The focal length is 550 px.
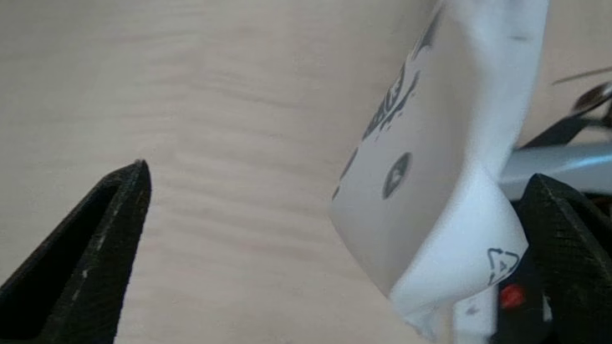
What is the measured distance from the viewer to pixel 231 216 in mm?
245

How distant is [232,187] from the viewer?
25.0cm

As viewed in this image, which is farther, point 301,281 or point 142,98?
point 142,98

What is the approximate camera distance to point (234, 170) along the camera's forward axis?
25.4 cm

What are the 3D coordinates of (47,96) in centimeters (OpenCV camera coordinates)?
(-13.3, -3.9, 27.7)

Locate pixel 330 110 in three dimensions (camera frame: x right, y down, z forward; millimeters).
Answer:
(12, -30, 262)

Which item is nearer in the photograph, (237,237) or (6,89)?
(237,237)

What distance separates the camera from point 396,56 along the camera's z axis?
0.272m

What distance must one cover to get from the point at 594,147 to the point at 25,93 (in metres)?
0.747

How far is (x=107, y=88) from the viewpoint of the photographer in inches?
10.90

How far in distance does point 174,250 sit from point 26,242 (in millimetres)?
72

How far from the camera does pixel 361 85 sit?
0.267m

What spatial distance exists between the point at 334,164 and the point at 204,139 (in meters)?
0.064

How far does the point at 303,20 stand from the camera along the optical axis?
28.4 cm

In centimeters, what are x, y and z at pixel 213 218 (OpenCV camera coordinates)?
(-4.2, 2.1, 24.5)

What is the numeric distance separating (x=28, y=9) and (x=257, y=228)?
185mm

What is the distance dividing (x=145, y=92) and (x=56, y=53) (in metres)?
0.058

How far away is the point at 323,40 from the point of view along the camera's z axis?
27.8 centimetres

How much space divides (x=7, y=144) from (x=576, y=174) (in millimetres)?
736

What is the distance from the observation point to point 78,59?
0.285 metres
